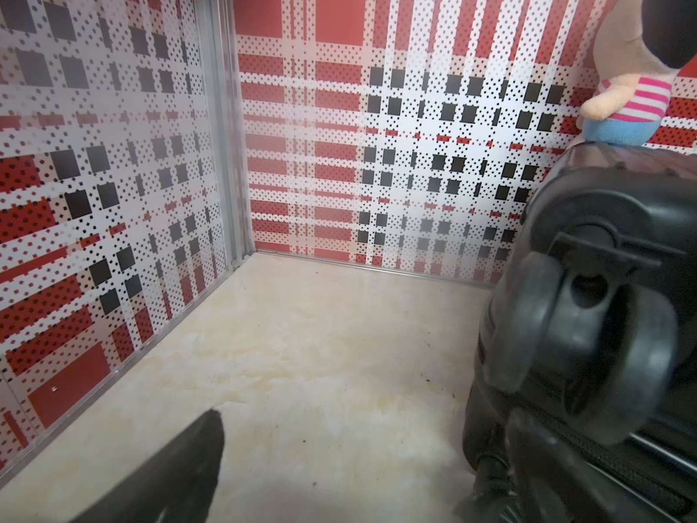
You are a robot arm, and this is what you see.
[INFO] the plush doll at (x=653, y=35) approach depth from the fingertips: 11.3 inches
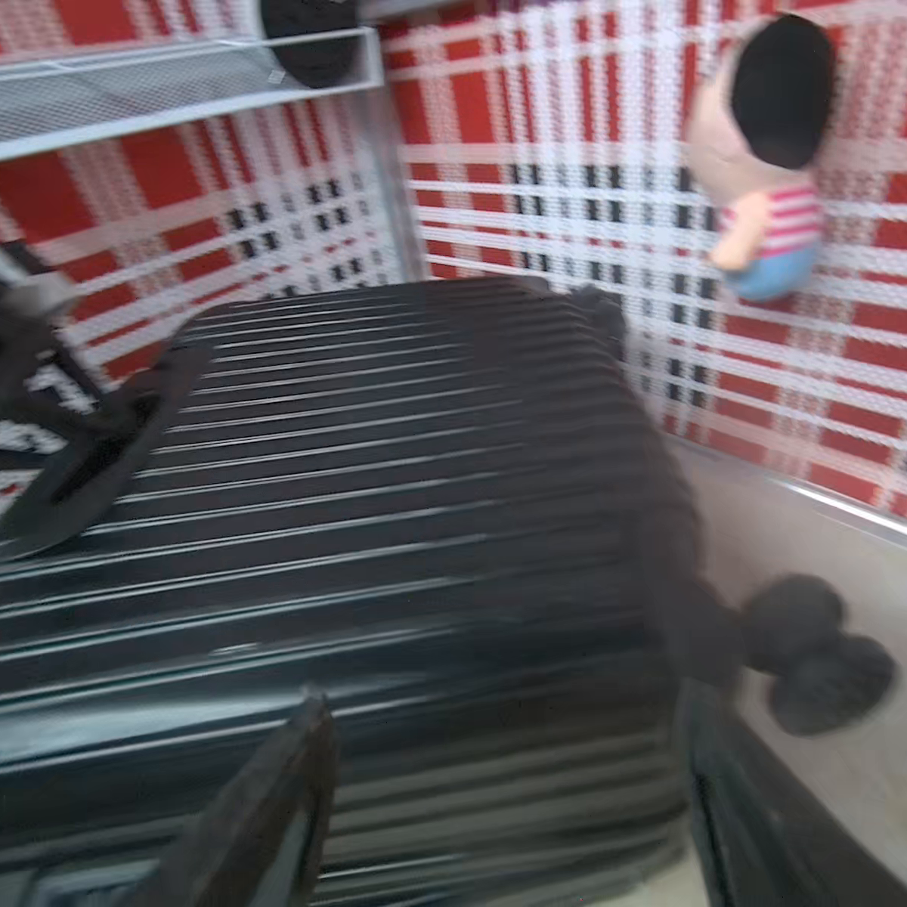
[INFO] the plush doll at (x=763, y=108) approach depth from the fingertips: 13.2 inches
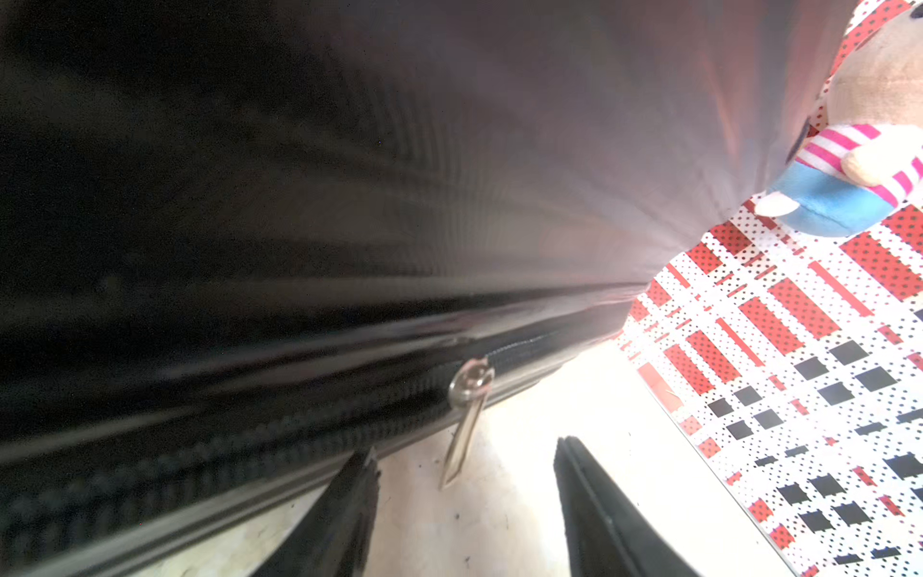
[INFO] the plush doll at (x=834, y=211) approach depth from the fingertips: 7.6 inches
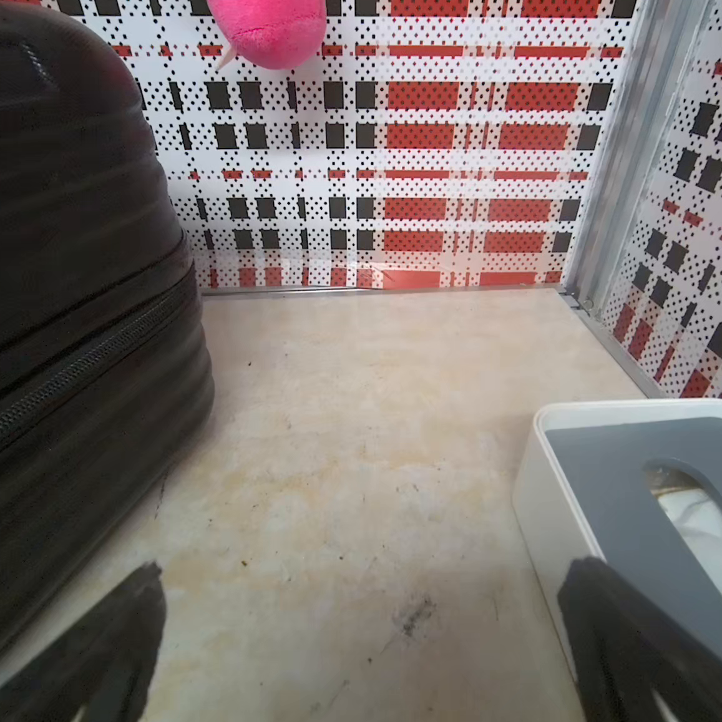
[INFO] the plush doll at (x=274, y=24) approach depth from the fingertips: 11.4 inches
